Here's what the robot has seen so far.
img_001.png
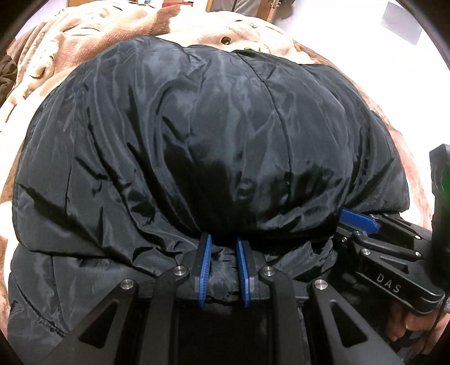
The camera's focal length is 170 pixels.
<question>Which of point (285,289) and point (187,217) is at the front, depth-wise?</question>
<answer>point (285,289)</answer>
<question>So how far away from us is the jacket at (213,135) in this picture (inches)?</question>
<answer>3.2 inches</answer>
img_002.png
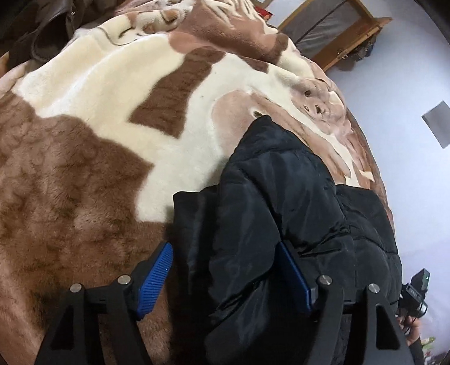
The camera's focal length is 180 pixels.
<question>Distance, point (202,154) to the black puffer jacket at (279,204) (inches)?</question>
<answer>5.1 inches</answer>
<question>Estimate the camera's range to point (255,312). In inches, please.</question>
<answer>3.1 inches</answer>
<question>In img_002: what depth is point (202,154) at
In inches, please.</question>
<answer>8.5 inches</answer>
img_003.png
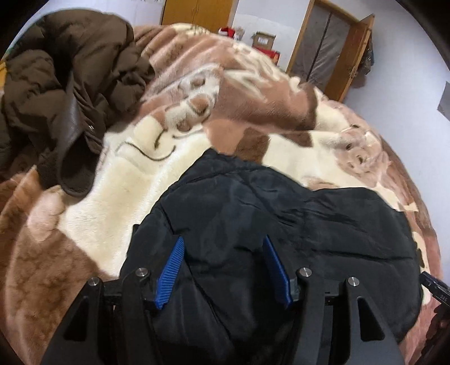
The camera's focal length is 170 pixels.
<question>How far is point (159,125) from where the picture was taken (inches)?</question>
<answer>11.7 inches</answer>
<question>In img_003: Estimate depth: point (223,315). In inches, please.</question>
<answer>3.5 inches</answer>
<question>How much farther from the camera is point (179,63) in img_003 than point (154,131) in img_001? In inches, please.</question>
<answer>11.5 inches</answer>
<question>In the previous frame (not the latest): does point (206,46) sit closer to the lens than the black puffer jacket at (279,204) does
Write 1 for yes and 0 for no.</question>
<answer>0</answer>
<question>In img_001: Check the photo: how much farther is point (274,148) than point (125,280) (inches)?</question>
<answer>0.9 inches</answer>
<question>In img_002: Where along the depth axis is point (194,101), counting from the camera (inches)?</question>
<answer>9.9 inches</answer>
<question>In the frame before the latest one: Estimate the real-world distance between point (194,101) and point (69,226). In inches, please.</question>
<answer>9.0 inches</answer>
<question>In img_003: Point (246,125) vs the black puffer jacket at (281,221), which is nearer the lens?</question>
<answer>the black puffer jacket at (281,221)</answer>
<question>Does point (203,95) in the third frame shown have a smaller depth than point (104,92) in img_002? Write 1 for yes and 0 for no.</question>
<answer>0</answer>
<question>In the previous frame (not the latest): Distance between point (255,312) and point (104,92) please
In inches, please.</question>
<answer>10.3 inches</answer>
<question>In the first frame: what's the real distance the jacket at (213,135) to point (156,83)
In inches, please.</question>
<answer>1.9 inches</answer>
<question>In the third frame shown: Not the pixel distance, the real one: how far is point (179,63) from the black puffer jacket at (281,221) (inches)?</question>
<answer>18.9 inches</answer>
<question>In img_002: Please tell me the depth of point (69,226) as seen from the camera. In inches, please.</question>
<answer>4.2 inches</answer>
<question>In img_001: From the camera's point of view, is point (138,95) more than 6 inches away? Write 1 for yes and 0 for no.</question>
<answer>0</answer>
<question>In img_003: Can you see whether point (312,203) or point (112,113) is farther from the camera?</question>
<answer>point (112,113)</answer>
